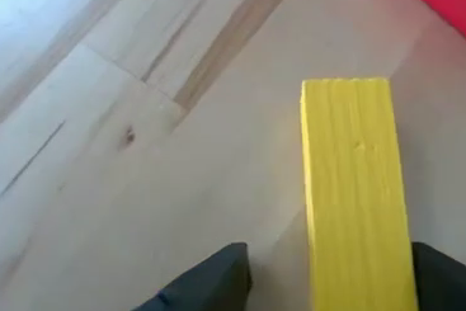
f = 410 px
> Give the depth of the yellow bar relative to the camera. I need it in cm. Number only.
9.2
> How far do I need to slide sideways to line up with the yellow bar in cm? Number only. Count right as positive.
0.4
